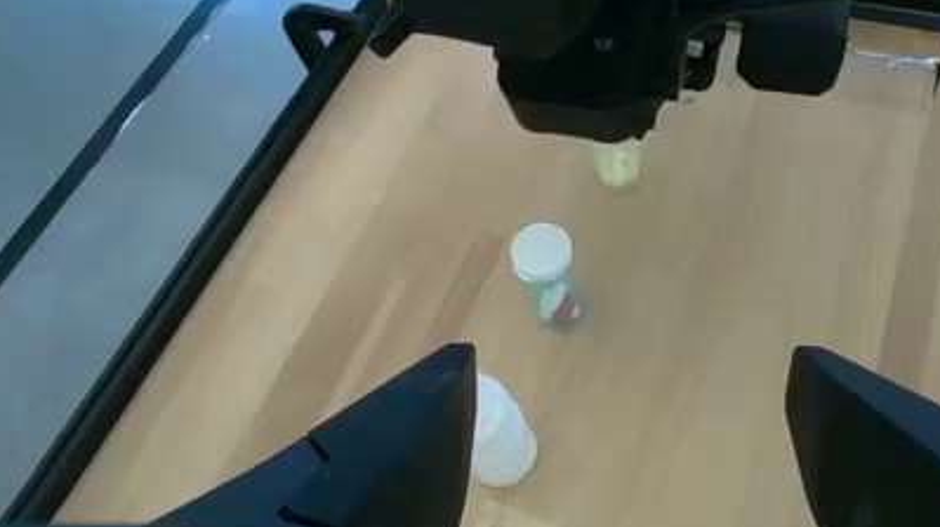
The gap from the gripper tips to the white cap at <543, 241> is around 22.7 cm.
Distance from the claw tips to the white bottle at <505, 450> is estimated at 21.7 cm.
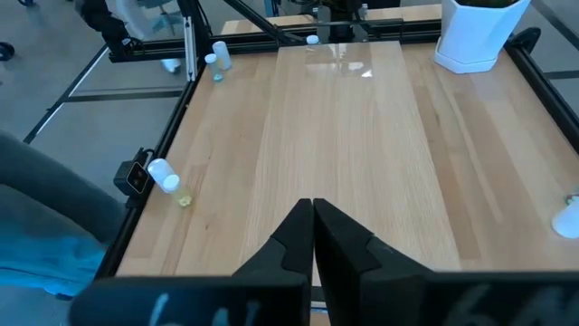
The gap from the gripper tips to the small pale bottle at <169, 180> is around 40.0 cm.
